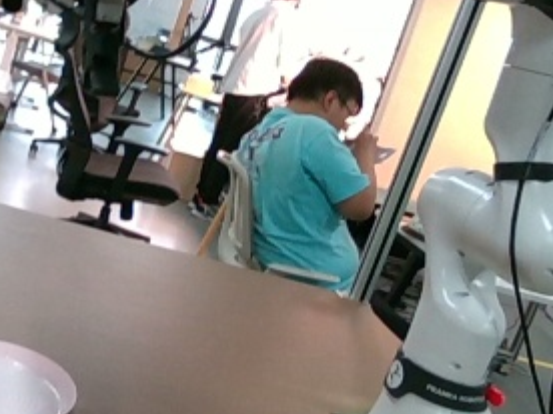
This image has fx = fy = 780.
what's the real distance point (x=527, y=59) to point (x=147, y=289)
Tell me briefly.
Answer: Just about 0.7 meters.
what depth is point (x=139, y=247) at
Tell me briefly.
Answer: Somewhere near 1.5 meters.
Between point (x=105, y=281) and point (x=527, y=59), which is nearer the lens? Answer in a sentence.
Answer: Point (x=527, y=59) is nearer.
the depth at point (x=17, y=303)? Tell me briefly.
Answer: Close to 1.1 meters.
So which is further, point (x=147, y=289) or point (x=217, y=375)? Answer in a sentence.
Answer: Point (x=147, y=289) is the farther one.
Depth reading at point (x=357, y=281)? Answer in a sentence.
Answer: Point (x=357, y=281) sits about 1.7 meters away.
